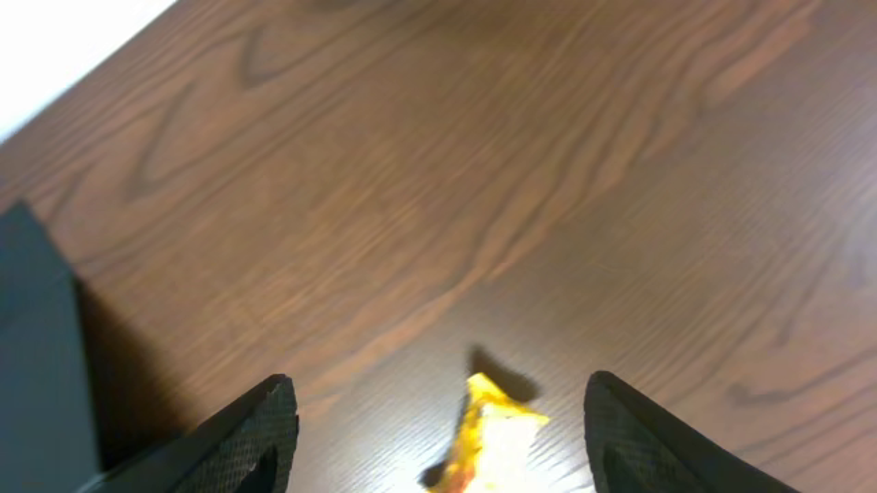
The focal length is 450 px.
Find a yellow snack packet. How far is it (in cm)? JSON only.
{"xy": [500, 425], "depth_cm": 32.4}
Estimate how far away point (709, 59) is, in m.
0.350
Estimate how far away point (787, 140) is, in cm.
34.5
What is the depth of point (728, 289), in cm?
34.5
